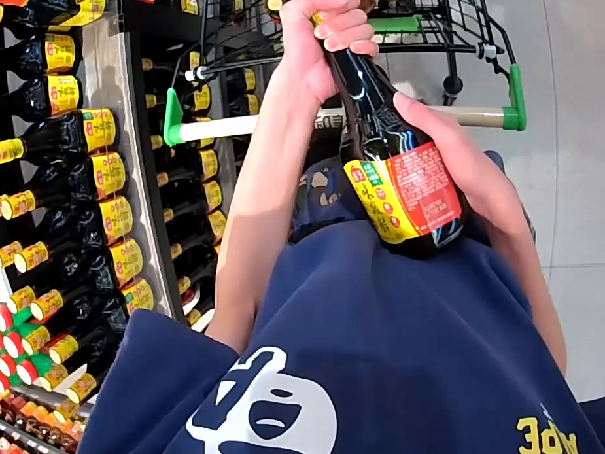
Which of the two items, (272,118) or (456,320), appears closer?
(456,320)

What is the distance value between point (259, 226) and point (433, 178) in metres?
0.17

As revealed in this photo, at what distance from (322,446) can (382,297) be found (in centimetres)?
12.4

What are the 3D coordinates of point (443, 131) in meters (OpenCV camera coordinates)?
(0.114, -0.080, 0.308)

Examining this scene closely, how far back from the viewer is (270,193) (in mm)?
387

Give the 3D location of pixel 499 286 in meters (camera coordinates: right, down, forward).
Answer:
(0.171, 0.049, 0.319)

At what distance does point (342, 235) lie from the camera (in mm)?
364

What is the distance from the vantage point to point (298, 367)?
24.3cm

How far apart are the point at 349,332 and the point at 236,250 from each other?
0.17 m

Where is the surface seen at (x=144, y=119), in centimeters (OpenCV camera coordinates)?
(-30.8, -21.4, 72.7)

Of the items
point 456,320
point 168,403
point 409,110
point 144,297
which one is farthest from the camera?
point 144,297

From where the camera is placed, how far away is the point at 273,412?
0.22 meters

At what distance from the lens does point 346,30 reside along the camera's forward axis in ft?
1.04

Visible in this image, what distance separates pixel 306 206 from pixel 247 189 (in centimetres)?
10.0

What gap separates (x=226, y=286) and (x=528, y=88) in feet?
4.37

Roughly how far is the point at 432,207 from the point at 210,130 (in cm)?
39.1

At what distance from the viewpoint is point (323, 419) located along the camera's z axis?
208 millimetres

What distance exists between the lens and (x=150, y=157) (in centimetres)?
75.5

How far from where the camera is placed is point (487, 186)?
312 mm

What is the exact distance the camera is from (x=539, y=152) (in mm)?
1268

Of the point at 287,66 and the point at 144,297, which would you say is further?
the point at 144,297

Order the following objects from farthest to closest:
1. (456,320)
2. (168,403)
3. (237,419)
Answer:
(456,320) > (168,403) > (237,419)
